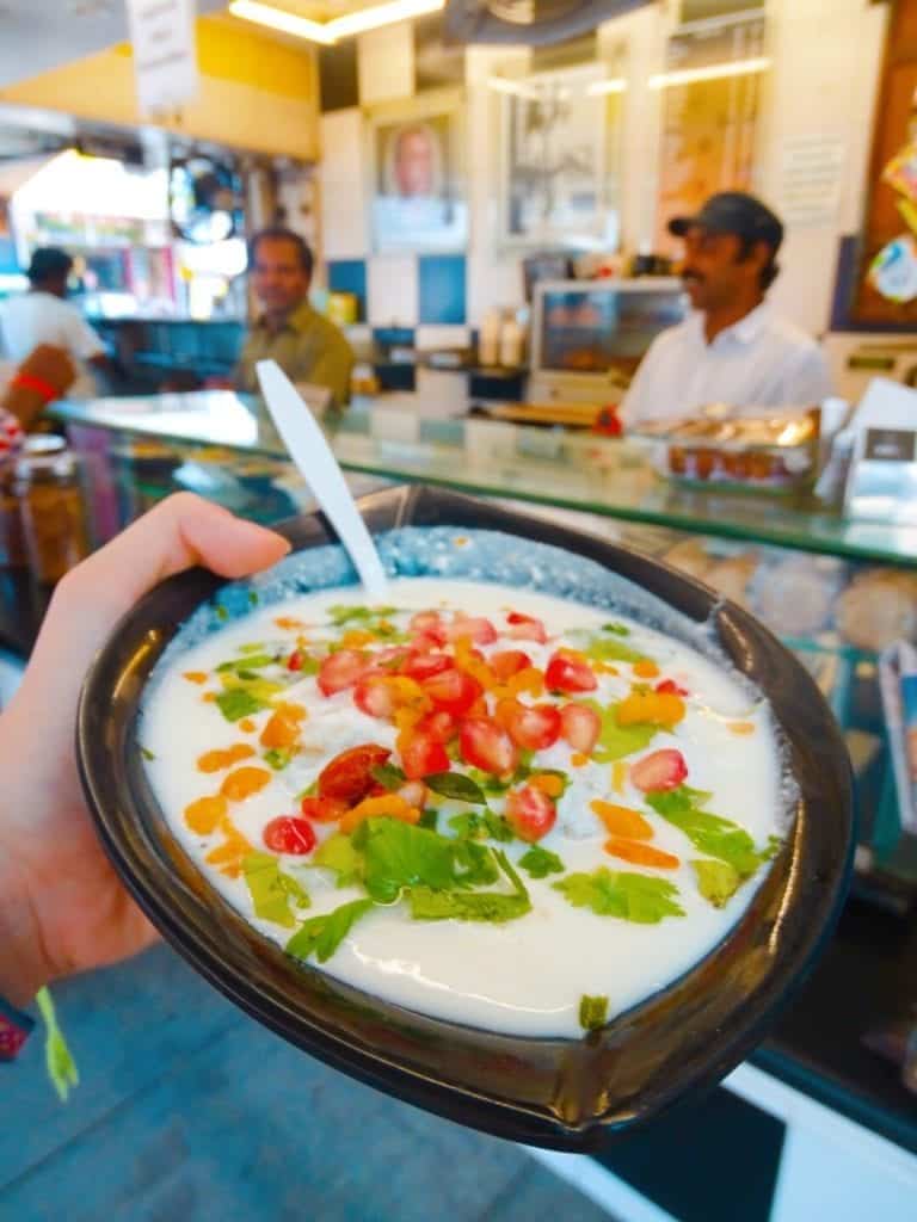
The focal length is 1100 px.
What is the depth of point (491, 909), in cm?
20.8
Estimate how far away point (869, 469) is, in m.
0.346
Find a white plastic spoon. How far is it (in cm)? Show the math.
Location: (321, 473)
Edges: (263, 360), (383, 600)
Apparent size = √((383 - 263)² + (600 - 360)²) = 268 px
Actual size ≈ 7.3 cm
Depth = focal length × actual size / apparent size = 1100 × 7.3 / 268 = 30.0 cm
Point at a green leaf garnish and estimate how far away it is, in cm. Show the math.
Location: (622, 895)
Edges: (552, 883), (683, 909)
Apparent size = √((683 - 552)² + (909 - 883)²) = 134 px
Actual size ≈ 2.6 cm
Depth = focal length × actual size / apparent size = 1100 × 2.6 / 134 = 21.3 cm
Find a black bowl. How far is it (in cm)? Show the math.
Location: (450, 1050)
Edges: (90, 800), (811, 958)
Apparent size = √((811 - 90)² + (958 - 800)²) = 738 px
Actual size ≈ 13.0 cm
Depth = focal length × actual size / apparent size = 1100 × 13.0 / 738 = 19.4 cm
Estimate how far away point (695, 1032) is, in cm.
18.6
